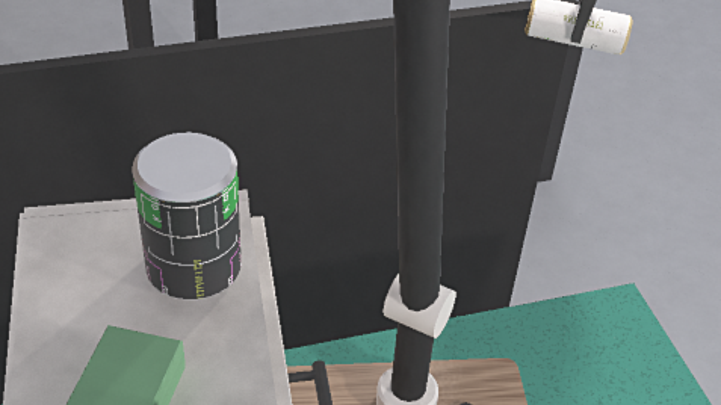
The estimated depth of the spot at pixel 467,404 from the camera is 50.4in.
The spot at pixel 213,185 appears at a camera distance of 28.2in.
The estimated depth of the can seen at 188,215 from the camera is 28.2in.
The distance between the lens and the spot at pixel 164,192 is 27.9in.
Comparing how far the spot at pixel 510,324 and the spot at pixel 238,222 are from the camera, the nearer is the spot at pixel 238,222.
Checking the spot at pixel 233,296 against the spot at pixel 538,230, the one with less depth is the spot at pixel 233,296.
